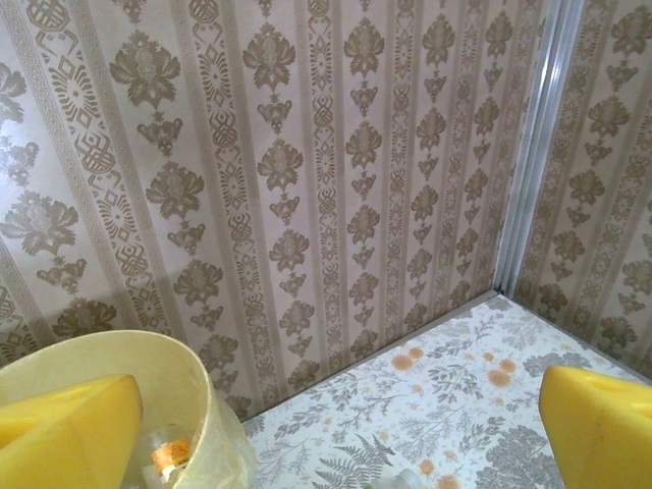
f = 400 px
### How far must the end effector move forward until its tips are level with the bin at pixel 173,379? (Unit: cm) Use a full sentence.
Along the tool axis, the bin at pixel 173,379 sits beyond the tool tip by 27.7 centimeters.

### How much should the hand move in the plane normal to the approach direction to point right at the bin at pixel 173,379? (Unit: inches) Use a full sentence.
The alignment correction needed for the bin at pixel 173,379 in gripper coordinates is 7.3 inches to the left and 10.7 inches down.

